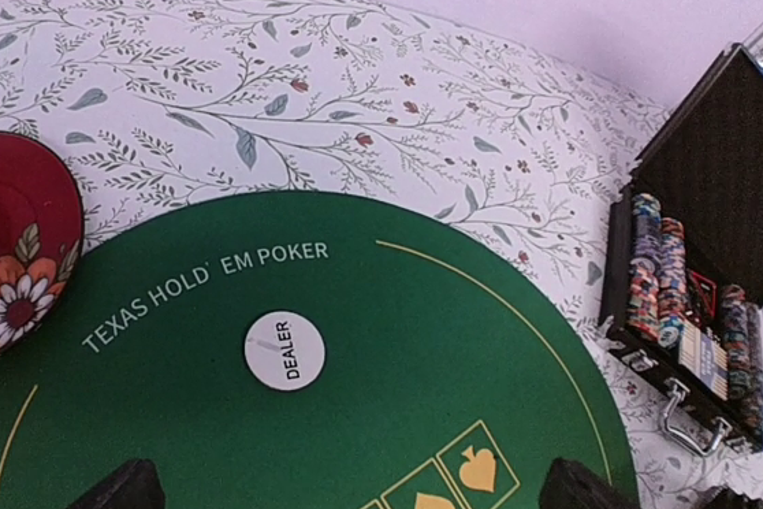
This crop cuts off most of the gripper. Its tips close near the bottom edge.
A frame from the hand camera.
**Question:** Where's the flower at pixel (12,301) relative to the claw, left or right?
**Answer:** left

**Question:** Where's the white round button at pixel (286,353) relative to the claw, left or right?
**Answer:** left

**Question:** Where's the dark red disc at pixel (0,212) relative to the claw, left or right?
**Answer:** left

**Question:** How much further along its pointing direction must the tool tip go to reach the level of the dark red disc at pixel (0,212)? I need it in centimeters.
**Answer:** 15.7 cm

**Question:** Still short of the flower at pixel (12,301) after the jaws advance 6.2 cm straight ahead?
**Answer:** yes

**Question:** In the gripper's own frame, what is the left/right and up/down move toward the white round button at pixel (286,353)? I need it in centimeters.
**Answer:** left 3.8 cm and down 7.7 cm

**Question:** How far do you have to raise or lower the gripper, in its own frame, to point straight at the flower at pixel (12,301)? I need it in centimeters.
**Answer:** down 2.8 cm

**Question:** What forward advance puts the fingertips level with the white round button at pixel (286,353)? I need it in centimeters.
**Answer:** 15.0 cm

